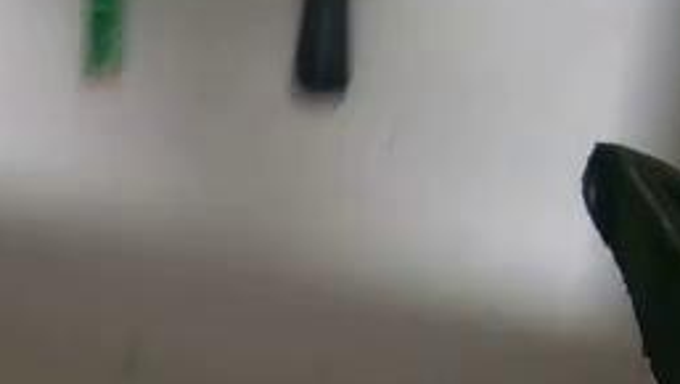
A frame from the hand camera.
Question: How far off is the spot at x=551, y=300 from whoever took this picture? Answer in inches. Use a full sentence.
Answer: From the lens, the spot at x=551, y=300 is about 13.9 in away.

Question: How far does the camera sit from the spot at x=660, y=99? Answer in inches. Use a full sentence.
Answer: The range from the camera to the spot at x=660, y=99 is 14.0 in.

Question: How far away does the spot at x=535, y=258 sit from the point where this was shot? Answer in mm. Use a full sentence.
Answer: The spot at x=535, y=258 lies at roughly 354 mm from the camera.

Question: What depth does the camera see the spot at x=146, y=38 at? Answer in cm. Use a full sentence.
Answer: The distance from the camera to the spot at x=146, y=38 is 33.3 cm.

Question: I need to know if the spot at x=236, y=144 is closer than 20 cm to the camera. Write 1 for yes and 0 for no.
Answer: 0

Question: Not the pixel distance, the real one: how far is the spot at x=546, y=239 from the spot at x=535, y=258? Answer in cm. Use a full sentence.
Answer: The distance from the spot at x=546, y=239 to the spot at x=535, y=258 is 0.8 cm.

